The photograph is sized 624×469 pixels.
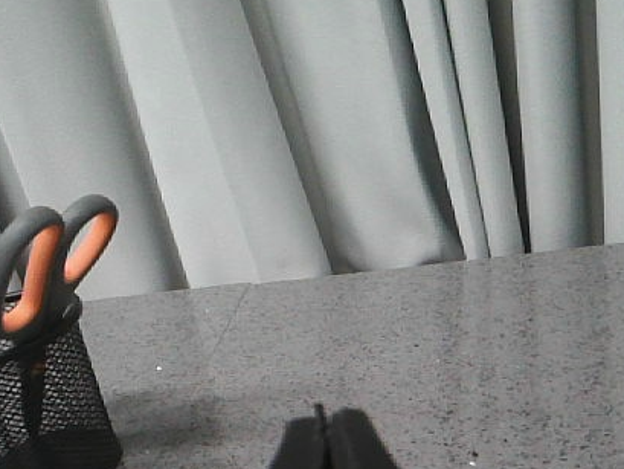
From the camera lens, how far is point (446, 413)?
1.374 feet

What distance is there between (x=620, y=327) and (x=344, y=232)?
0.267m

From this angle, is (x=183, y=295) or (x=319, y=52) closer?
(x=319, y=52)

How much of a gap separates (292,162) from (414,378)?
24.0cm

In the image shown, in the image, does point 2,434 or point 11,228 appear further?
point 2,434

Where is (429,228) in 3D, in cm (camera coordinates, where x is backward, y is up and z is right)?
(-65.2, 0.5, 10.3)

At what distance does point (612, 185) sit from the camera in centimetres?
59.1

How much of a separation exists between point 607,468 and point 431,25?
34.6 centimetres

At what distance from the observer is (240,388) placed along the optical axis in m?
0.487

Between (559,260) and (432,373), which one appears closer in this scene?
(432,373)

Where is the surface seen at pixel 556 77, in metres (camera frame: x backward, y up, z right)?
(-0.570, 0.119, 0.185)

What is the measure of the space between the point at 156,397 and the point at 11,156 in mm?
266

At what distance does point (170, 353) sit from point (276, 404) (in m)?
0.125

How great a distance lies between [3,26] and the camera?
60.1 cm

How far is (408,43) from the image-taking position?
23.31 inches

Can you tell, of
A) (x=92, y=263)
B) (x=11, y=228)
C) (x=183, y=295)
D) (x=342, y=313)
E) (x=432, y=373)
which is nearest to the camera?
(x=11, y=228)

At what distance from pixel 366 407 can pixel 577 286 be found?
195 mm

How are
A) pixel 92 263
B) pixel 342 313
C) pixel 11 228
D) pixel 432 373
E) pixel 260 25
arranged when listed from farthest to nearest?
pixel 260 25 → pixel 342 313 → pixel 432 373 → pixel 92 263 → pixel 11 228

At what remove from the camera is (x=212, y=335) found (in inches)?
22.33

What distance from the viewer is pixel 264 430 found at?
1.431 feet

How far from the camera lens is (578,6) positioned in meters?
0.562

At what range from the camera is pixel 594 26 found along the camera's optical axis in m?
0.560

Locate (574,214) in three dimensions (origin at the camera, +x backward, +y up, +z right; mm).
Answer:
(-612, 16, 216)
